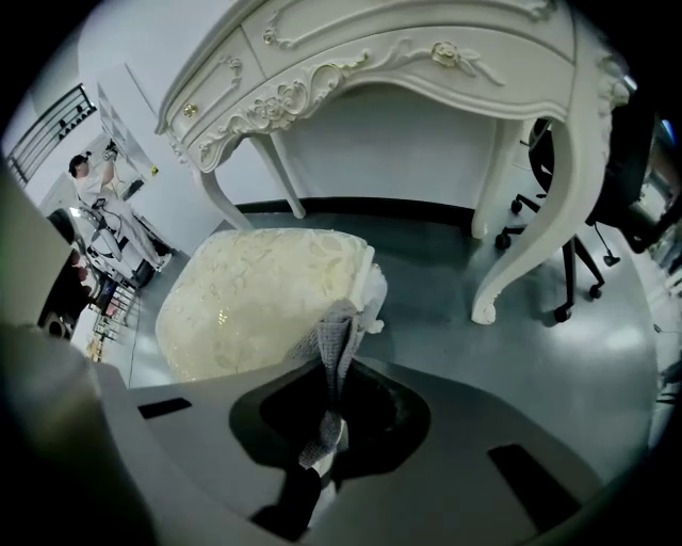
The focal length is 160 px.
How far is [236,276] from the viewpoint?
0.173 m

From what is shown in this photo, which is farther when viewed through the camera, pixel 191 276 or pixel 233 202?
pixel 233 202

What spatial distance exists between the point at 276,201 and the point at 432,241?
97.2 cm

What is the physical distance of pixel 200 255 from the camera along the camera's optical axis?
0.239 m

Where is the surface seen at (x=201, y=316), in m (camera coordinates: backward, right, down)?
(-0.157, -0.167, 0.049)

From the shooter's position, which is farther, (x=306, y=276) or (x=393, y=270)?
(x=393, y=270)

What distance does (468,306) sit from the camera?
18.01 inches

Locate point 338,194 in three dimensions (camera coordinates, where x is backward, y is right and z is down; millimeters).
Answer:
(-790, -7, -424)

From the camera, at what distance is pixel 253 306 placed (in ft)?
0.472

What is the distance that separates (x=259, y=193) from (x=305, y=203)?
1.300 ft

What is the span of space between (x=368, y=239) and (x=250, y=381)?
2.375 feet

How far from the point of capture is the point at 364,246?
0.176m

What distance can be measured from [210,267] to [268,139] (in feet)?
2.357

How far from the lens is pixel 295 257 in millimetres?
162

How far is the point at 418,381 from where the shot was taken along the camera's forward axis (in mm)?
68

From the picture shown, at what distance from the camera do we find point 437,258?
580mm

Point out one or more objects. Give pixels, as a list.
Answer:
- cloth (333, 342)

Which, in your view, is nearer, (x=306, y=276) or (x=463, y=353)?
(x=306, y=276)
